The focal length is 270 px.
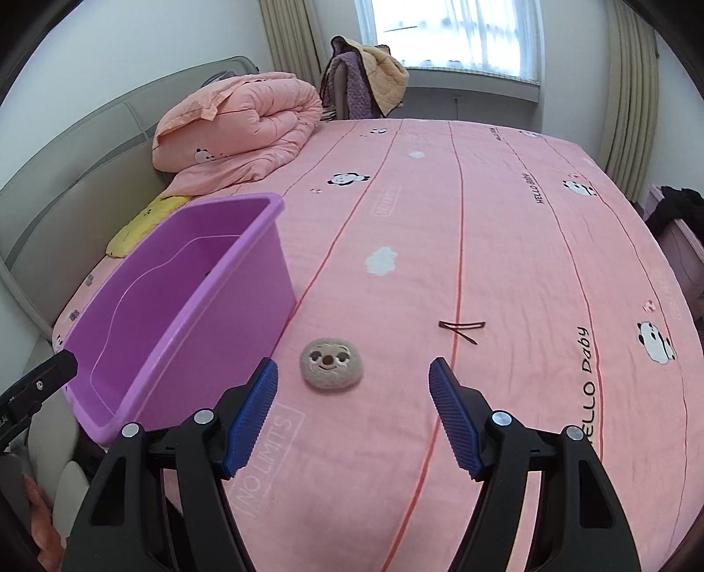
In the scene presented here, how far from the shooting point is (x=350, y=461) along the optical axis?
0.27 m

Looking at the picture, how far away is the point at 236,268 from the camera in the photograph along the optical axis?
0.27m

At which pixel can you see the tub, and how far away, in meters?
[176, 299], 0.417 meters

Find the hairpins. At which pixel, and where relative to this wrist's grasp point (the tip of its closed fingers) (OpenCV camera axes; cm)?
(461,327), offset (15.4, 0.2, 23.7)

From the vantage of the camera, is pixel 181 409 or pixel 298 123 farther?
pixel 298 123

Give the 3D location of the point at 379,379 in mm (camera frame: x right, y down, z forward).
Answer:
(32, 101, 335)

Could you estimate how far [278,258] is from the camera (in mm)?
366

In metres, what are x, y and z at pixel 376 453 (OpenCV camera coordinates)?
(0.026, 0.174, 0.271)

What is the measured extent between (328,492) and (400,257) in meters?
0.40

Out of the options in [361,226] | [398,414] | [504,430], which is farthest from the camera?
[361,226]

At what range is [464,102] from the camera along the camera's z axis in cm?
198.9

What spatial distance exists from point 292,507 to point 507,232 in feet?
1.98

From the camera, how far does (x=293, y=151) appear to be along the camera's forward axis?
3.306 ft

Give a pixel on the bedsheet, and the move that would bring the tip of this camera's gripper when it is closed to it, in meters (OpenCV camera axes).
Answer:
[484,220], offset (0.288, -0.214, 0.401)

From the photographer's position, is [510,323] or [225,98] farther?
[225,98]

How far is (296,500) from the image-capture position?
0.24 meters

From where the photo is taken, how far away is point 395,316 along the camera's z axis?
0.40 m

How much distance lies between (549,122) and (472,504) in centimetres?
249.5

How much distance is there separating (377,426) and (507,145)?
3.775 feet

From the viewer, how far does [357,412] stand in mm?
309
